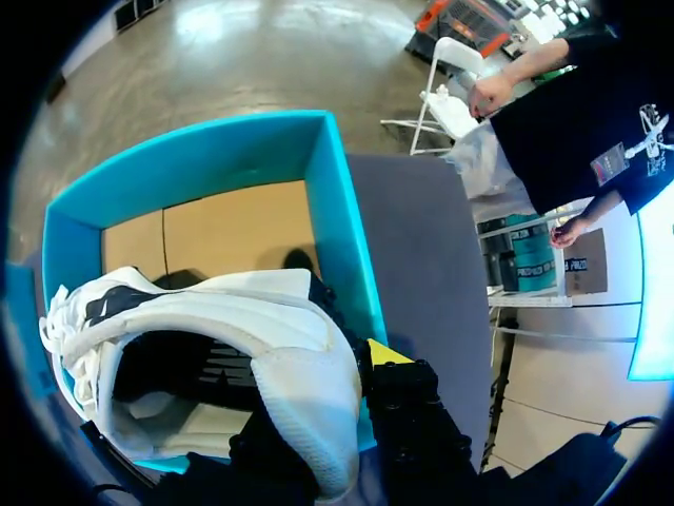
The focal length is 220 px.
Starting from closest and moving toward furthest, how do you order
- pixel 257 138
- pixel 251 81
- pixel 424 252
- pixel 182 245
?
pixel 257 138
pixel 182 245
pixel 424 252
pixel 251 81

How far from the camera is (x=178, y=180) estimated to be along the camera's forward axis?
18.0 centimetres

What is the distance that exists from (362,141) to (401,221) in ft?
3.816

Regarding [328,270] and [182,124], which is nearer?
[328,270]

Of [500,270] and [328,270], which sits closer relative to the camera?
[328,270]

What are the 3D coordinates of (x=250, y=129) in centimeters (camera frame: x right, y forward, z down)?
(-8.8, 15.3, -11.2)

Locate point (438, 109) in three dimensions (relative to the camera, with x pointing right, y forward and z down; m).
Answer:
(0.471, 0.935, -0.814)

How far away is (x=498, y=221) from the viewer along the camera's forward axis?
1105mm

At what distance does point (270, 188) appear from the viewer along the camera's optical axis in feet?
0.896

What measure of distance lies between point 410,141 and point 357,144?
1.415 feet

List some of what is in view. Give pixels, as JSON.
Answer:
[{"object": "white shoe", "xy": [212, 317]}]

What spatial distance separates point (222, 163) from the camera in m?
0.189

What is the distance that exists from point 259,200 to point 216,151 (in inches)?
4.21

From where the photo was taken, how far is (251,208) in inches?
10.37

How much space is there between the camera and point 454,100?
1.011 metres

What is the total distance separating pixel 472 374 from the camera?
36.2 cm

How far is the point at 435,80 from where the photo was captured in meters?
1.678

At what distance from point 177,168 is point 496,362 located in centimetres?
212.9
